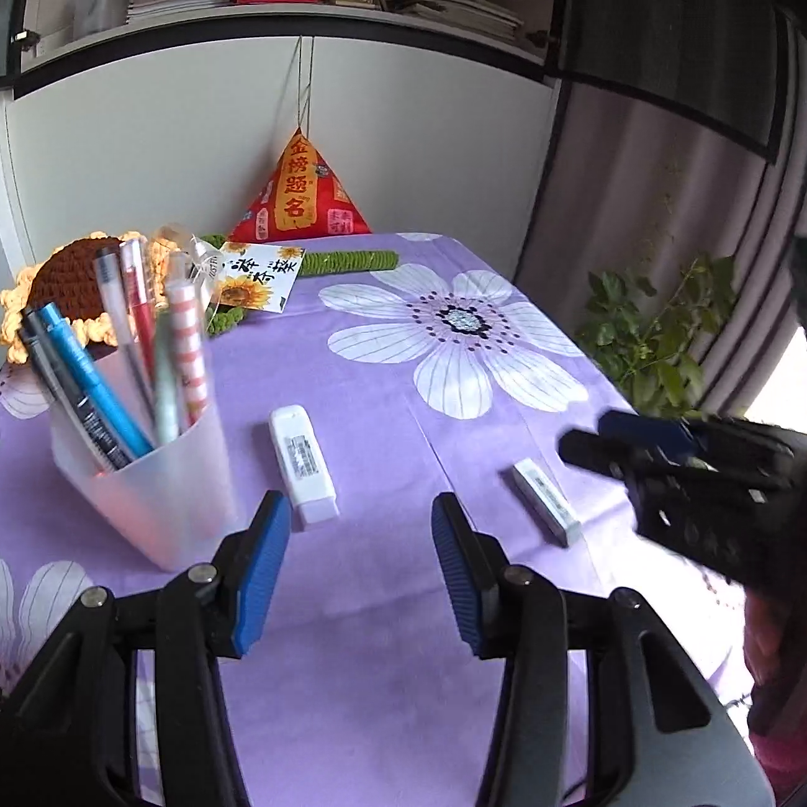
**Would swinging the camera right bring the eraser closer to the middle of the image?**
yes

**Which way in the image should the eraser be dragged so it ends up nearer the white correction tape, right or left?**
left

